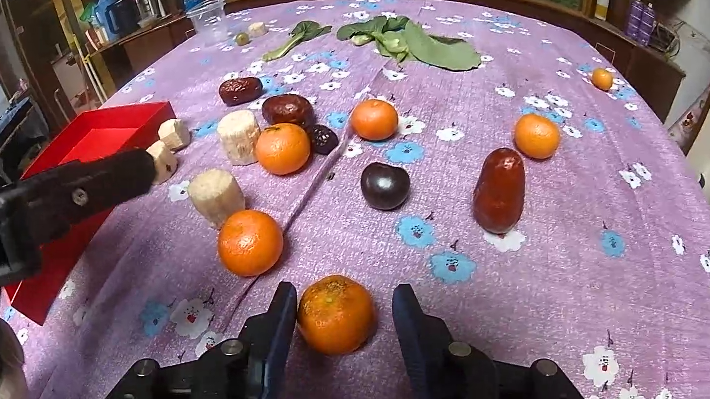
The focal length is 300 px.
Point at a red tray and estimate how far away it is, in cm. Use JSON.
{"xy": [103, 132], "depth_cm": 30.2}
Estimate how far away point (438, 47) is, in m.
0.319
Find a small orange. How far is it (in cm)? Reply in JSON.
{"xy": [337, 315], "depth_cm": 10.8}
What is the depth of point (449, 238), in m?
0.156
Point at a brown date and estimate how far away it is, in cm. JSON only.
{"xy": [497, 199], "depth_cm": 13.4}
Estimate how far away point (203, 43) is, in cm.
47.1
